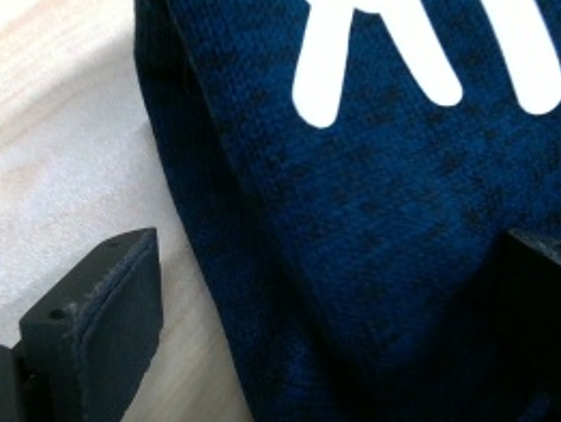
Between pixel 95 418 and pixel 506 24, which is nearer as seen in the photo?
pixel 95 418

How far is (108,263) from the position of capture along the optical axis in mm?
77

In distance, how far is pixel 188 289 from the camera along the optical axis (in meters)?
0.108

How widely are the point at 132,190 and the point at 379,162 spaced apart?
2.48 inches

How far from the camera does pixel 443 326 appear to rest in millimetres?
83

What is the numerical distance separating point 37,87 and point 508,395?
0.413 feet

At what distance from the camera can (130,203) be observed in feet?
0.372

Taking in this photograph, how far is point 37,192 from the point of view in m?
0.110

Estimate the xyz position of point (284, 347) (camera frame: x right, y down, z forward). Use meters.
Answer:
(0.001, 0.026, 0.087)

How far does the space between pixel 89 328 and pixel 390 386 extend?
51mm

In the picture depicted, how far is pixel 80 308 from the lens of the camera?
0.064 m

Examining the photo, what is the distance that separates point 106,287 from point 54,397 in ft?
0.054

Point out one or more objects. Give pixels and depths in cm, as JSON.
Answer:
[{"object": "knit cloth", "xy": [480, 164], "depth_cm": 9.0}]

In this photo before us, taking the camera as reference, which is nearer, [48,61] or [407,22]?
[407,22]

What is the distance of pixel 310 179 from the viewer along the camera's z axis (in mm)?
82

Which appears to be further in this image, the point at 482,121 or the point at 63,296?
the point at 482,121

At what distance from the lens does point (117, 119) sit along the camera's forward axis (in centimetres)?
11.9

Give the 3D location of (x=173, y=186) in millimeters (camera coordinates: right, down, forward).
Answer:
(-24, -5, 104)
